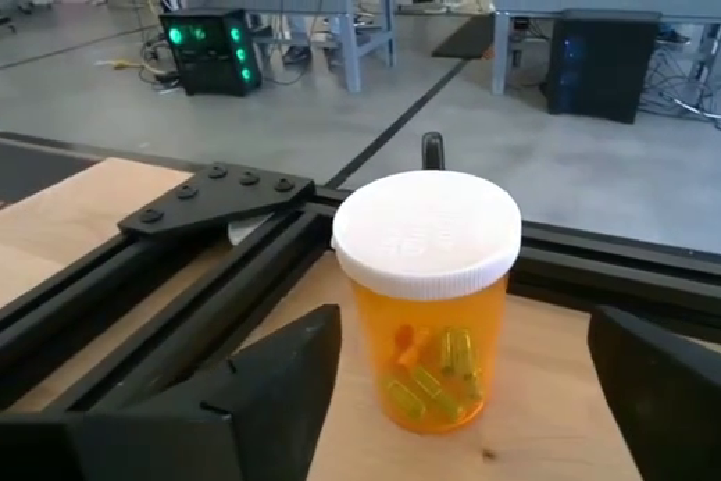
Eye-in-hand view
Operator: Say the move that gets the fingers lined up with the orange medicine bottle at column 427, row 320.
Robot: Left 0.3 inches / up 0.3 inches
